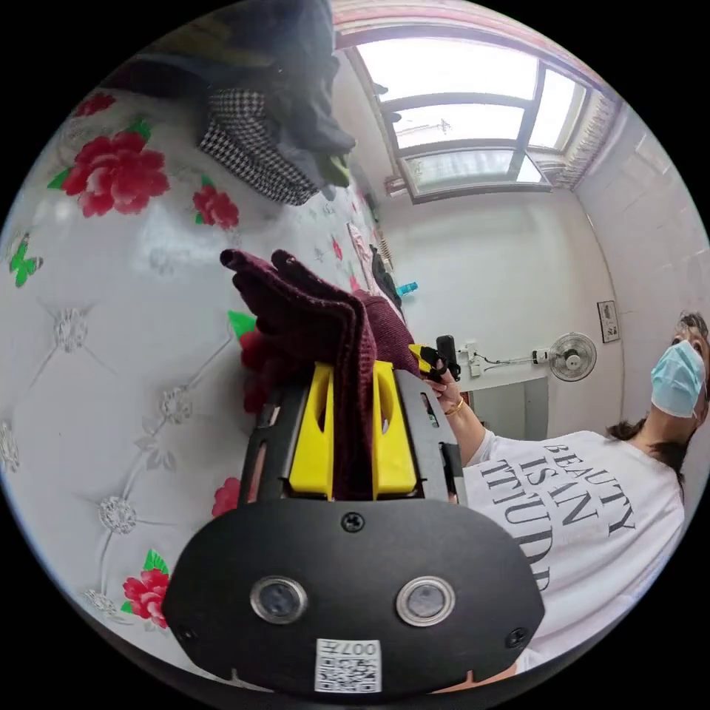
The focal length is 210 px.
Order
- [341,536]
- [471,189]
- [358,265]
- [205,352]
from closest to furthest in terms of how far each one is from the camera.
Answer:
[341,536] → [205,352] → [358,265] → [471,189]

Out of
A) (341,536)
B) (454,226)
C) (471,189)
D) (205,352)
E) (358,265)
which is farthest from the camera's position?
(454,226)

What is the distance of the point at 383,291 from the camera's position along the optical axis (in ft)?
3.63

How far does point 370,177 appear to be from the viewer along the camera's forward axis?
1.45 metres

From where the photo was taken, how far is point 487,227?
1.56 m

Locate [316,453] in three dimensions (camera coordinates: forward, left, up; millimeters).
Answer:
(71, 15, -34)

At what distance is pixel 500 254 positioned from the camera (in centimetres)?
155.9

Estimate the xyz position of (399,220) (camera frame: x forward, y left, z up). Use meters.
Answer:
(1.824, -0.441, 1.433)

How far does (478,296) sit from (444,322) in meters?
0.41

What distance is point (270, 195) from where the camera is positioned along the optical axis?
29.8cm

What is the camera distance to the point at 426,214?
1.73m

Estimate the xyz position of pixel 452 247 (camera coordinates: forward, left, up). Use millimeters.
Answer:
(1706, -928, 1091)

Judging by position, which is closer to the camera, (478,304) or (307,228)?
(307,228)

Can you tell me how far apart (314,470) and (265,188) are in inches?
17.00

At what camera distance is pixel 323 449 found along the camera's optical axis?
72 mm

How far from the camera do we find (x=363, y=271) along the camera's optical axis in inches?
36.06

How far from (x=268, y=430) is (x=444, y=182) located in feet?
7.80

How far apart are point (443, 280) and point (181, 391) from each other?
80.97 inches

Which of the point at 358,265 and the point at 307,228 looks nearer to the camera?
the point at 307,228

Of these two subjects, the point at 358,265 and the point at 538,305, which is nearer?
the point at 358,265

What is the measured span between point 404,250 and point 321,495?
2.18m

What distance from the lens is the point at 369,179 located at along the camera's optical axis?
4.805 feet

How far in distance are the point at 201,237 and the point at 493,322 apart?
2090 millimetres
